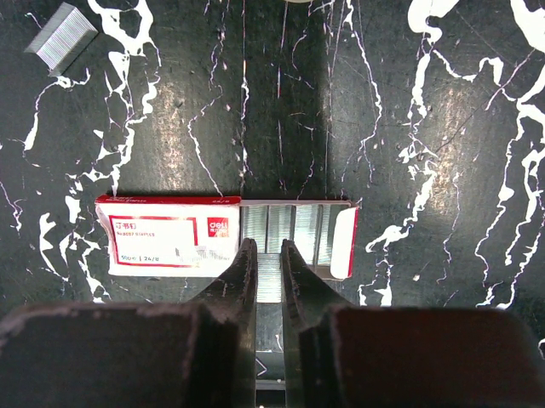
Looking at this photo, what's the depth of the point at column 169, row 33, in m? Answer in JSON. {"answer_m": 0.139}
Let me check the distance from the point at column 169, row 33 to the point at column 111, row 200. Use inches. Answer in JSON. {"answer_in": 3.1}
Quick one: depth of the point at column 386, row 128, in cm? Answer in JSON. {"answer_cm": 15.1}
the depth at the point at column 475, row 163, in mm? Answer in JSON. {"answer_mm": 156}
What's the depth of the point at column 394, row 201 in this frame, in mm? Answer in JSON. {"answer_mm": 163}
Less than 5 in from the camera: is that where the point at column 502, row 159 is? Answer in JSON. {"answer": false}
